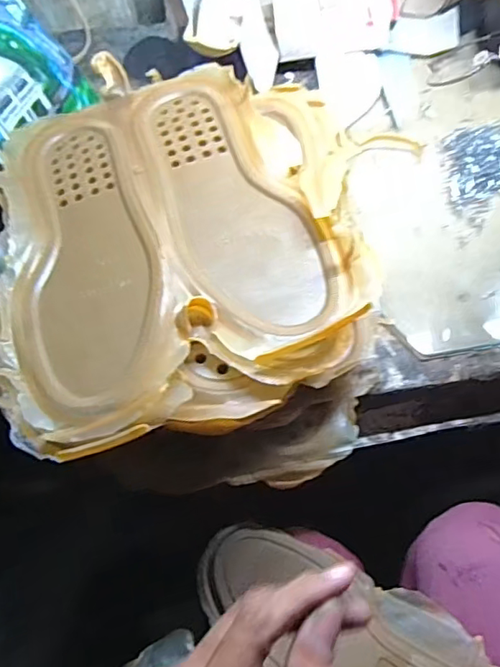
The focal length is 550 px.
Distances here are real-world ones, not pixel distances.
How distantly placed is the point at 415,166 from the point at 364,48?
148 millimetres

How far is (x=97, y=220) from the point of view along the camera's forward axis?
432 millimetres

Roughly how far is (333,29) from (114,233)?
373 mm

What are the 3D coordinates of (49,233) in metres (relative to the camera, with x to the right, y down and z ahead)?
(-0.148, -0.073, 0.430)

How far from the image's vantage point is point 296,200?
0.410 m

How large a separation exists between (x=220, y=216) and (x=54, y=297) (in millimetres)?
132

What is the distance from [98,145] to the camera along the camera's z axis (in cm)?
47.4

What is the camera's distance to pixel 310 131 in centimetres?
49.0

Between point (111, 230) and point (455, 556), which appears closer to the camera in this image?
point (111, 230)

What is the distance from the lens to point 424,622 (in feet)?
1.435

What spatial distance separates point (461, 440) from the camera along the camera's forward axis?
1.111 metres

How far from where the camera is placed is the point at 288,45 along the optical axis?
2.062ft

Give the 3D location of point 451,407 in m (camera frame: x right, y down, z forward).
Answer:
(0.203, 0.076, 0.534)

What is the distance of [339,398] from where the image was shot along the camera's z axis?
1.542ft

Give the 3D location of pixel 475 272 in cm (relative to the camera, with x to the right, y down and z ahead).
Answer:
(21.8, -5.6, 51.7)

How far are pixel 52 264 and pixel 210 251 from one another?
0.385 feet

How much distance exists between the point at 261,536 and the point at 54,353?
0.236 metres

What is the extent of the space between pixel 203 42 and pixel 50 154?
0.658 feet

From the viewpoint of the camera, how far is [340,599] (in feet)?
0.823
